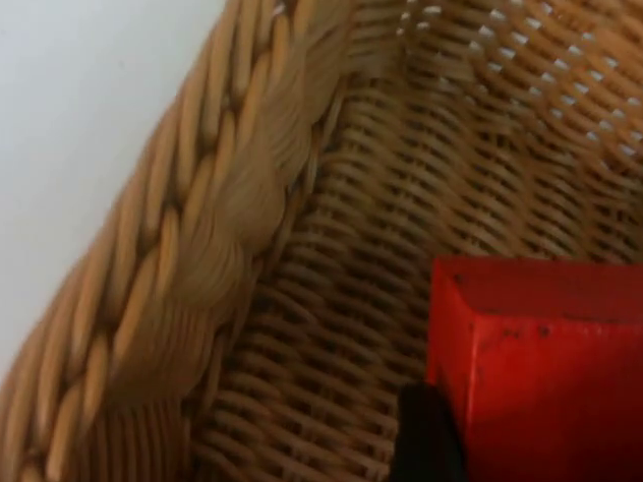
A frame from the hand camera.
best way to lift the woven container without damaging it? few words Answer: Grip the thick rim gently
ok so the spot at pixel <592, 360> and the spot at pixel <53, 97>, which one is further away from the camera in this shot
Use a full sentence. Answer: Of the spot at pixel <592, 360> and the spot at pixel <53, 97>, the one sitting further away is the spot at pixel <53, 97>.
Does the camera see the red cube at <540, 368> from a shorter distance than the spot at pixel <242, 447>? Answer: Yes.
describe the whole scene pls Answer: A close, slightly blurry view into a tan woven basket with a thick braided rim running diagonally on the left. A glossy red boxy object is at the lower right, with something dark beside it at the bottom. The area outside the basket at the upper left is plain and pale.
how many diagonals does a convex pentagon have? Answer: Five diagonals
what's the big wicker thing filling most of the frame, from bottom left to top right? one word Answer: Basket
